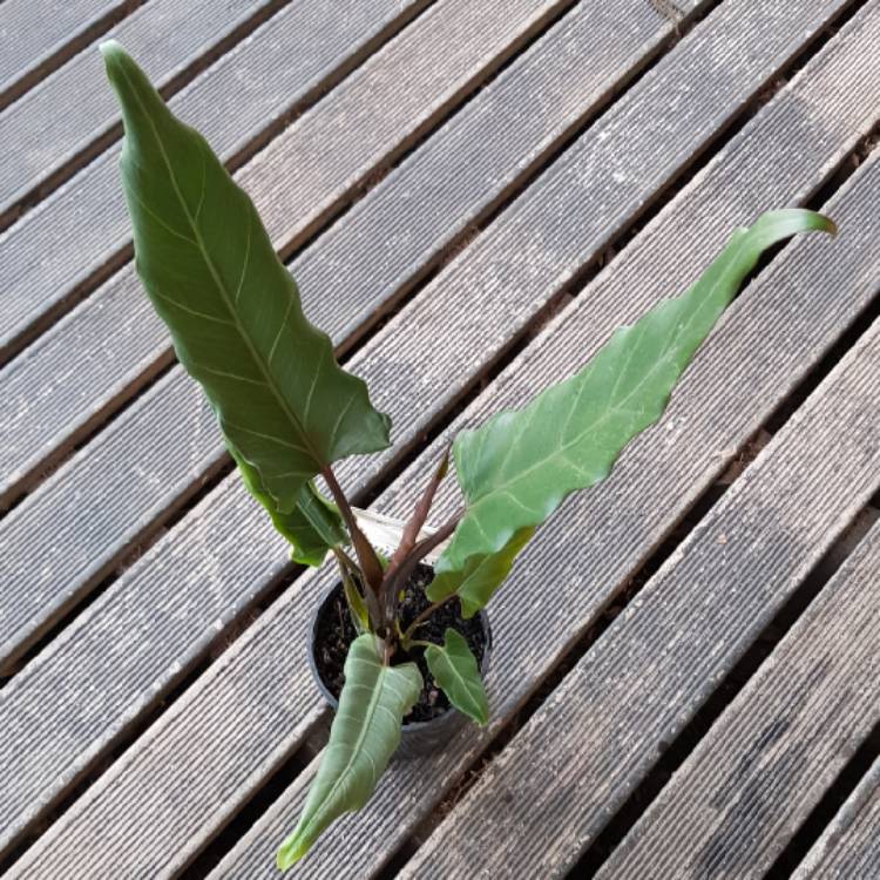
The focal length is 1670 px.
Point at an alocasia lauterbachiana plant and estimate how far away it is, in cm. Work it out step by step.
Pixel: (337, 419)
Endpoints: (102, 49), (507, 572)
Size in pixels = √((507 − 102)² + (572 − 49)²) = 661 px
Real size ≈ 35.8 cm
Depth = focal length × real size / size in pixels = 1670 × 35.8 / 661 = 90.4 cm
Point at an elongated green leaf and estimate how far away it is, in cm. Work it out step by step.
Pixel: (231, 303)
Endpoints: (101, 46), (319, 468)
Size in pixels = √((319 − 101)² + (468 − 46)²) = 475 px
Real size ≈ 24.9 cm
Depth = focal length × real size / size in pixels = 1670 × 24.9 / 475 = 87.5 cm
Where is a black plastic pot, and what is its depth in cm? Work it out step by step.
Pixel: (414, 731)
Endpoints: (309, 640), (459, 729)
Size in pixels = √((459 − 309)² + (729 − 640)²) = 174 px
Real size ≈ 12.5 cm
Depth = focal length × real size / size in pixels = 1670 × 12.5 / 174 = 120.0 cm
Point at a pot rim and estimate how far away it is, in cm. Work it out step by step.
Pixel: (405, 725)
Endpoints: (309, 650), (485, 676)
Size in pixels = √((485 − 309)² + (676 − 650)²) = 178 px
Real size ≈ 12.2 cm
Depth = focal length × real size / size in pixels = 1670 × 12.2 / 178 = 114.5 cm
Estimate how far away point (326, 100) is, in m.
1.500
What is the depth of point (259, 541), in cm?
132.7
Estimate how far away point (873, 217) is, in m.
1.441
